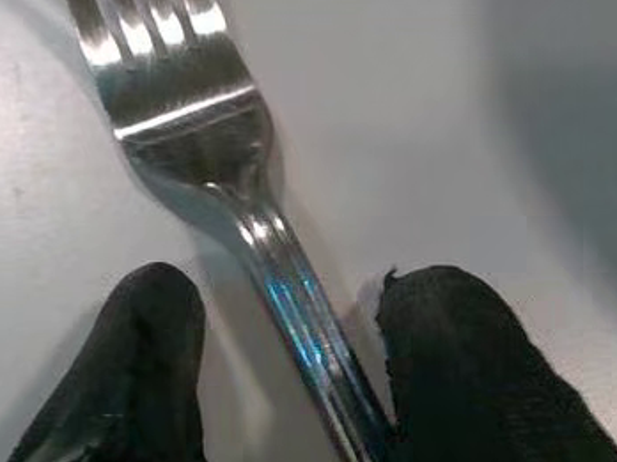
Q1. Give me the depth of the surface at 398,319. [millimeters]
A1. 96 mm

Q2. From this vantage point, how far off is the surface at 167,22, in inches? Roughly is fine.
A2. 5 in

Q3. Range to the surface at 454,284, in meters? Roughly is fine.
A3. 0.10 m

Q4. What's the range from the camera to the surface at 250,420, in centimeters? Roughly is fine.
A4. 10 cm

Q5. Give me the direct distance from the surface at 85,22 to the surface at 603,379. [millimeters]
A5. 98 mm

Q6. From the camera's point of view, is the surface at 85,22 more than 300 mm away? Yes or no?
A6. no

